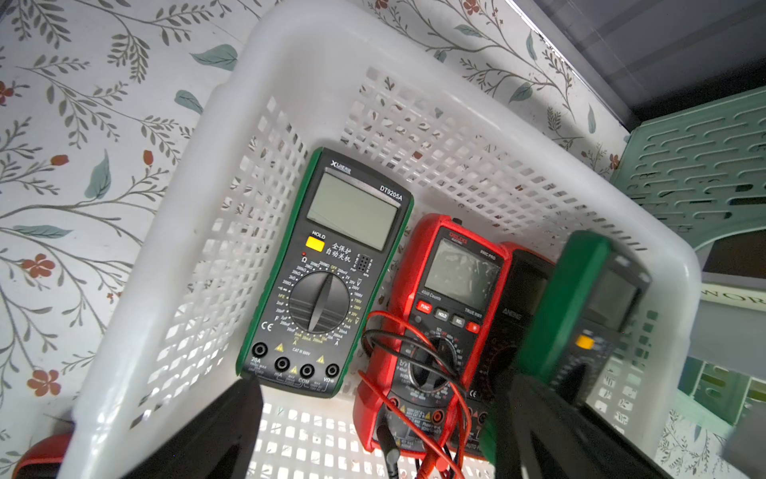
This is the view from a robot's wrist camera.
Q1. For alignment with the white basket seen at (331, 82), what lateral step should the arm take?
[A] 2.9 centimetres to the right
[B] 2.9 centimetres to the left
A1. [B]

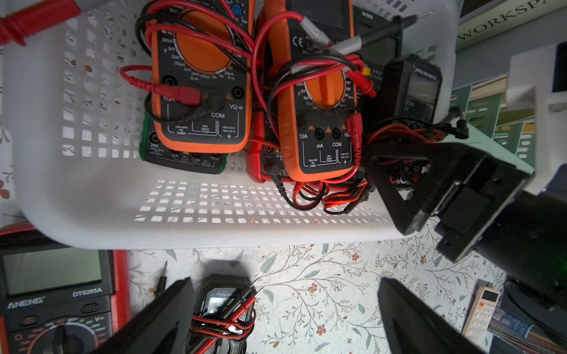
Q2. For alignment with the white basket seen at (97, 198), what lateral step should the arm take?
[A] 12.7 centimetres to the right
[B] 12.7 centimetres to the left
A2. [B]

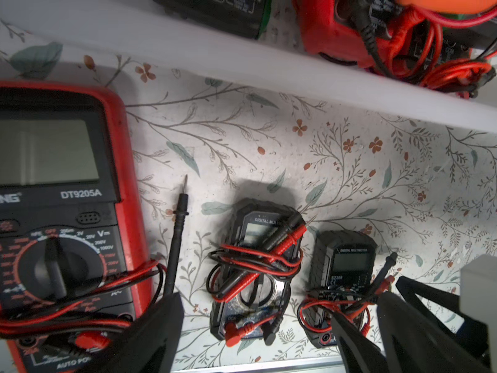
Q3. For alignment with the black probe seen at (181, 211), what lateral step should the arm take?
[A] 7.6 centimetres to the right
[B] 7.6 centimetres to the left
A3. [B]

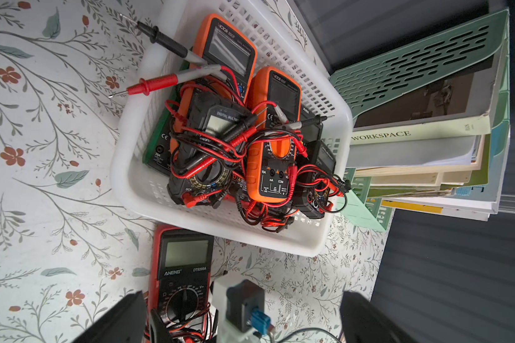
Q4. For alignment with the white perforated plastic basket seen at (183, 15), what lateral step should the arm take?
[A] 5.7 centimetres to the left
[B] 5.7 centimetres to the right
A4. [A]

